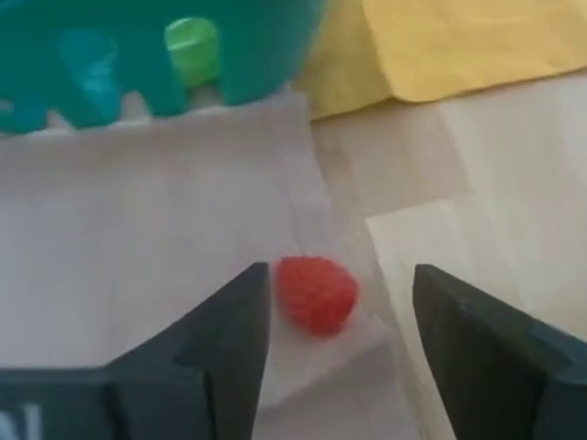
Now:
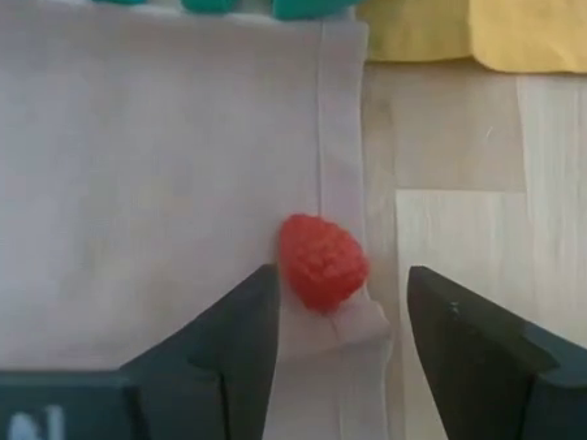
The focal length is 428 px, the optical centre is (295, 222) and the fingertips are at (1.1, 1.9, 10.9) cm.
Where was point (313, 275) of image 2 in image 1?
[311, 303]
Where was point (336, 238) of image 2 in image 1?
[324, 268]
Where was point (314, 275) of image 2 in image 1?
[311, 303]
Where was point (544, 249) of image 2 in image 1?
[504, 237]
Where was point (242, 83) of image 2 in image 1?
[213, 165]
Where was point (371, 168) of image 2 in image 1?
[340, 206]
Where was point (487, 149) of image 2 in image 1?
[430, 165]
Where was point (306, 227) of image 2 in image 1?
[295, 264]
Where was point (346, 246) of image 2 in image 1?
[335, 272]
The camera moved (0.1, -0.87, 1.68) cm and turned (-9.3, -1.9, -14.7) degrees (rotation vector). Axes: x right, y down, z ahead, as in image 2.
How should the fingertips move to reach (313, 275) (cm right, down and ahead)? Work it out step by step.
In image 1: (311, 303)
Lens distortion: small
Corrected for the turn = (311, 303) rotated by (9.3, 1.9, 14.7) degrees = (313, 237)
Parallax in y = 237 − 275 = -38 px
Pixels from centre = 237 − 222 = 15 px
Depth = (focal length × move down − pixels from centre × move ahead) / parallax = (428 × (-0.87) − 15 × 1.68) / (-38) = (-372.36 − 25.2) / (-38) = -397.56 / (-38) = 10.5 cm
Right of the camera = (x − centre x) × depth / focal length = (313 − 295) × 10.5 / 428 = 0.4 cm
Down from the camera = (y − centre y) × depth / focal length = (275 − 222) × 10.5 / 428 = 1.3 cm
From the fingertips = (right, down, depth) − fingertips = (0.4, 1.3, 10.5) − (1.1, 1.9, 10.9) = (-0.7, -0.6, -0.4) cm
If I closed now, would that point be between the fingertips? yes
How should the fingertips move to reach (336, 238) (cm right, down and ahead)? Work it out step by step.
In image 1: (324, 268)
Lens distortion: small
Corrected for the turn = (324, 268) rotated by (9.3, 1.9, 14.7) degrees = (334, 207)
Parallax in y = 207 − 238 = -31 px
Pixels from centre = 207 − 222 = -15 px
Depth = (focal length × move down − pixels from centre × move ahead) / parallax = (428 × (-0.87) − (-15) × 1.68) / (-31) = (-372.36 − (-25.2)) / (-31) = -347.16 / (-31) = 11.2 cm
Right of the camera = (x − centre x) × depth / focal length = (336 − 295) × 11.2 / 428 = 1.1 cm
Down from the camera = (y − centre y) × depth / focal length = (238 − 222) × 11.2 / 428 = 0.4 cm
From the fingertips = (right, down, depth) − fingertips = (1.1, 0.4, 11.2) − (1.1, 1.9, 10.9) = (0.0, -1.5, 0.3) cm
If I closed now, would that point be between the fingertips? maybe
